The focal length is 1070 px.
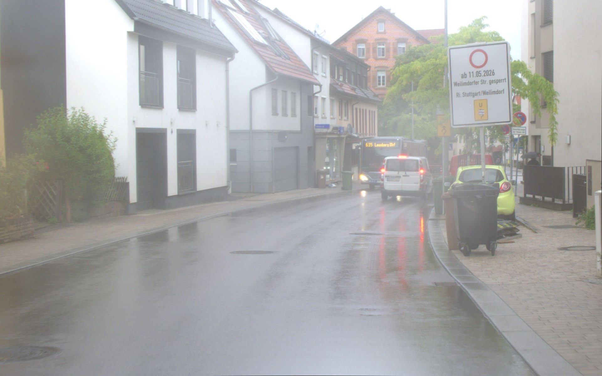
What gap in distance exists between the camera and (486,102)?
21.1 metres

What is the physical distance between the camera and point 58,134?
91.2 ft

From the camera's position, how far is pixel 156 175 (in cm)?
3467

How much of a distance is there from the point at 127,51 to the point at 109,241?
33.8ft

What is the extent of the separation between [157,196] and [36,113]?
4.90m

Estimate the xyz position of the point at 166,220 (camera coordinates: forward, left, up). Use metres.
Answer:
(29.51, 3.63, -0.98)

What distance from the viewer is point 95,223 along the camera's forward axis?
27444 mm

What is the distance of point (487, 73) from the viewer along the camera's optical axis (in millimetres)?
21101

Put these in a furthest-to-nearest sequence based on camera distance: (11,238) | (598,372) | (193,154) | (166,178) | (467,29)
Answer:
(193,154)
(166,178)
(467,29)
(11,238)
(598,372)

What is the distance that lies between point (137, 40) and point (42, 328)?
21919mm

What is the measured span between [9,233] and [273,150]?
2971 centimetres

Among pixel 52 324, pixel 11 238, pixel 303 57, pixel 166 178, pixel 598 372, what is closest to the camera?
pixel 598 372

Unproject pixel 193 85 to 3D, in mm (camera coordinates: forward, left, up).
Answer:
(37733, 3694, 3459)

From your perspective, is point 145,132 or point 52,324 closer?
point 52,324

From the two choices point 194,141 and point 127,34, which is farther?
point 194,141

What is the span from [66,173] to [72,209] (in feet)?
2.98

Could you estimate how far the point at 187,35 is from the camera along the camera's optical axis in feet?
116

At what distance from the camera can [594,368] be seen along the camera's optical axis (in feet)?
26.8

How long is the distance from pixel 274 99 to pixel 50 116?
2317 cm

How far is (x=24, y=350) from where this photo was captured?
889 cm

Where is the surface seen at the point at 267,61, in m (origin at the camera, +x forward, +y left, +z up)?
(50.25, 1.45, 5.69)

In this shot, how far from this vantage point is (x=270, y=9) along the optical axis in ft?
205

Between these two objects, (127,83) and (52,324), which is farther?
(127,83)
